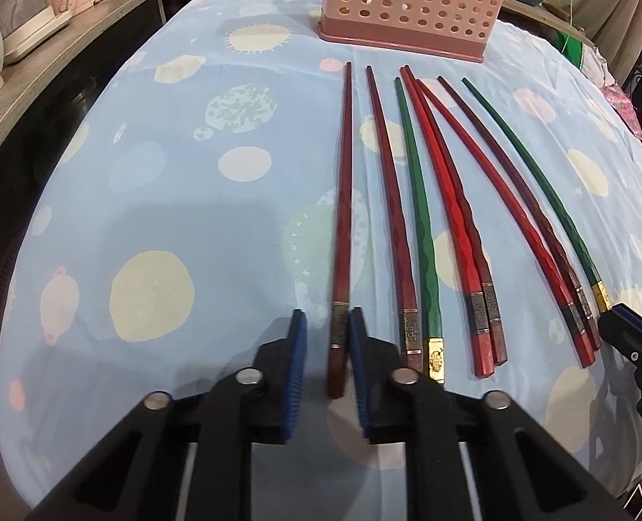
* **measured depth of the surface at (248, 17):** 26.0 cm.
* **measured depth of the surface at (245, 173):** 15.8 cm.
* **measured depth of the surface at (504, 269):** 13.9 cm.
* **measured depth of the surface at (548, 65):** 28.2 cm.
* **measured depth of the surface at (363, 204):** 15.3 cm.
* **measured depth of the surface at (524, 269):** 13.9 cm.
